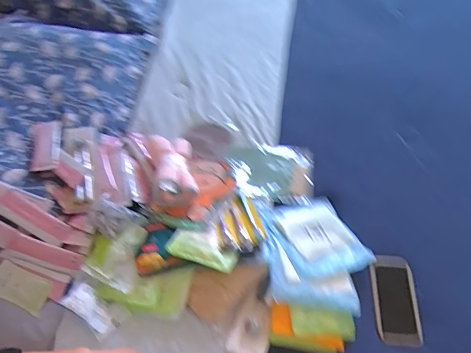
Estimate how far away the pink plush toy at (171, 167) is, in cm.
91.9
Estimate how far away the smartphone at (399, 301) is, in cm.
81.3
